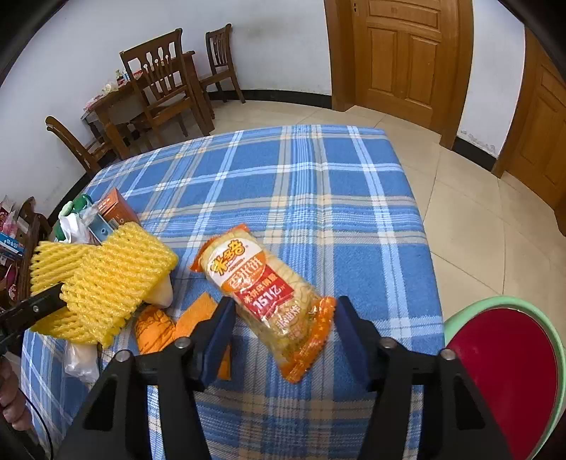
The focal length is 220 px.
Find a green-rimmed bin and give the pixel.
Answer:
(495,301)

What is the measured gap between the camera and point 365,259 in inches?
5.50

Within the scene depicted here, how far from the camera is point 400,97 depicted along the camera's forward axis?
3.931 feet

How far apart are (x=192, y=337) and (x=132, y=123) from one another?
69.83 inches

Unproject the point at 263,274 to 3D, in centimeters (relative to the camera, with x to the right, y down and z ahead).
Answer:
(-1.1, 1.6, 12.1)

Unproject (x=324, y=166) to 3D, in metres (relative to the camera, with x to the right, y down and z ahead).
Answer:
(0.040, -0.078, 0.201)

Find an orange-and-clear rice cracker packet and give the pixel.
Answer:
(262, 283)

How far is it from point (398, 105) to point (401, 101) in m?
0.05

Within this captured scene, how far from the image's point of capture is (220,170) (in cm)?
22.4

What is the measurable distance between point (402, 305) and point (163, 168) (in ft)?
1.04

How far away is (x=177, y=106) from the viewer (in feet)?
3.55

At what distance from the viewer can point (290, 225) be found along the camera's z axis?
164mm

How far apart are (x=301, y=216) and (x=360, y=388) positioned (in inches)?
5.05

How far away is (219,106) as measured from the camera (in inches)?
76.65

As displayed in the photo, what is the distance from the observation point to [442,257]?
0.70 meters

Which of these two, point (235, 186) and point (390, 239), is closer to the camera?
point (390, 239)

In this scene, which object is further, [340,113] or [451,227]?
[340,113]

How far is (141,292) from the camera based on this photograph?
0.11 metres

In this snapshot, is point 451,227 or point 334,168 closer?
point 334,168
